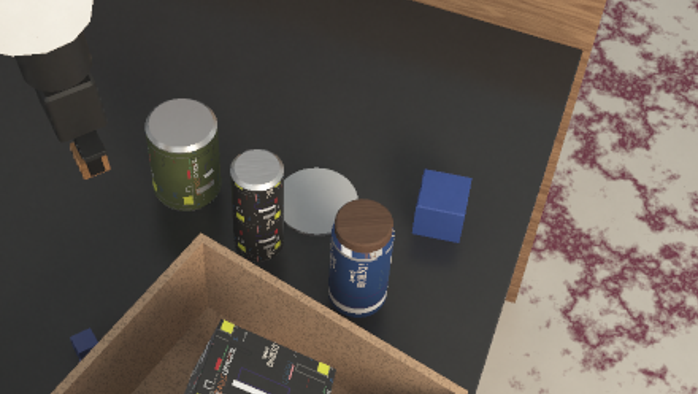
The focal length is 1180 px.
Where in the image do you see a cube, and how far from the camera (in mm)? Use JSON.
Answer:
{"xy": [441, 205], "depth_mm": 1265}

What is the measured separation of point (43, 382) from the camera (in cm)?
118.1

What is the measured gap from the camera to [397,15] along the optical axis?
4.949 ft

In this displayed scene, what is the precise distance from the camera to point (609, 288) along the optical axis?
2006 mm

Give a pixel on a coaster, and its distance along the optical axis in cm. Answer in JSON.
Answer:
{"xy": [314, 200], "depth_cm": 132.2}

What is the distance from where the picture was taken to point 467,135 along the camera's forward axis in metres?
1.39

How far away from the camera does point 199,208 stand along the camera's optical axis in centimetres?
131.3

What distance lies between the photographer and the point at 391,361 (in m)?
1.09

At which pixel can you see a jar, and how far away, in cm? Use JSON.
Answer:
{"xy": [360, 258], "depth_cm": 114.4}

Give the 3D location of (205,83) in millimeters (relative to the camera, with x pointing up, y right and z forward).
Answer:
(135, -171, 1423)

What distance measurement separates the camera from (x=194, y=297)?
1.19 metres

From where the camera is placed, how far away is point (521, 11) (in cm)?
147.6

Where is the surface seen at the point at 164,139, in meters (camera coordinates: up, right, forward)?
(0.060, -0.189, 1.229)
